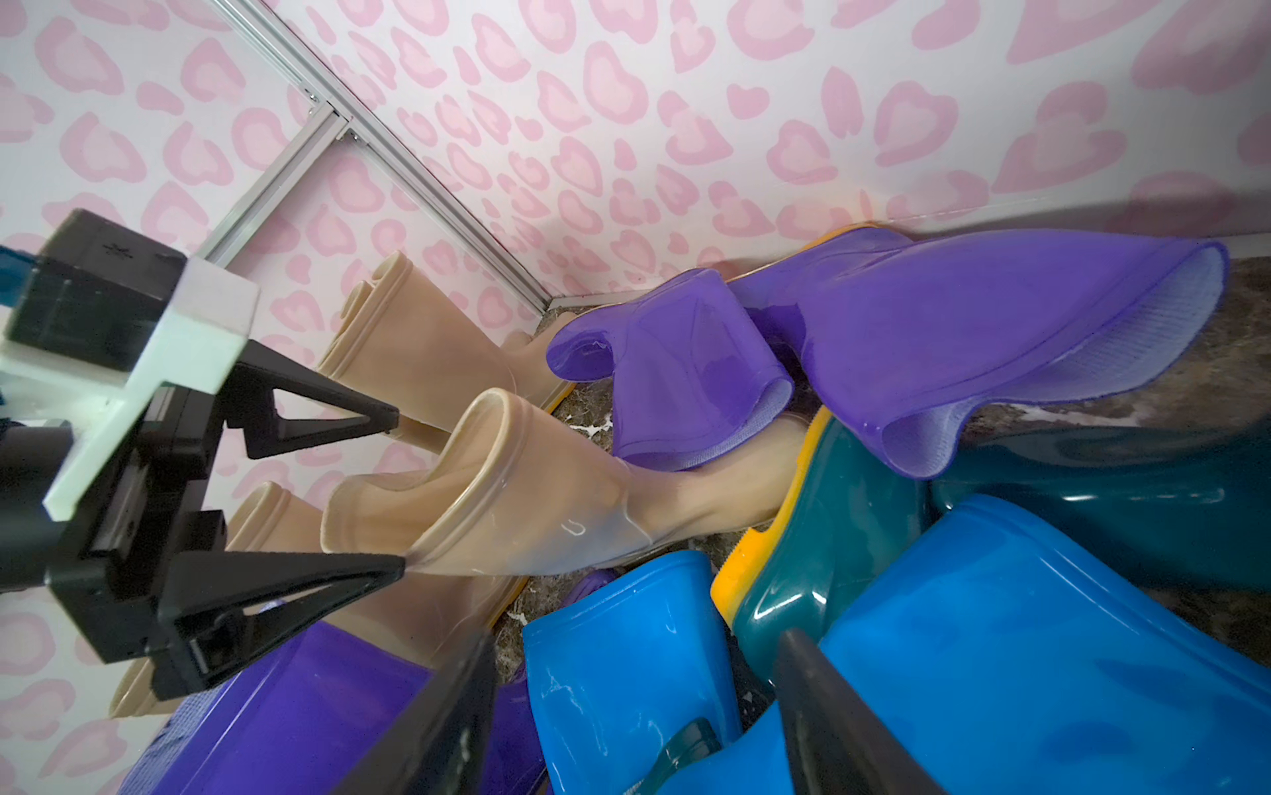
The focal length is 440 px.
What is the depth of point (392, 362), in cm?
47.5
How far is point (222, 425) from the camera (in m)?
0.198
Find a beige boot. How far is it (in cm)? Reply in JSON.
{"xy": [408, 352], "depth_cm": 48.4}
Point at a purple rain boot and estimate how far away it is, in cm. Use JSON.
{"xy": [704, 385], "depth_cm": 38.5}
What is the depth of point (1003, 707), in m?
0.183
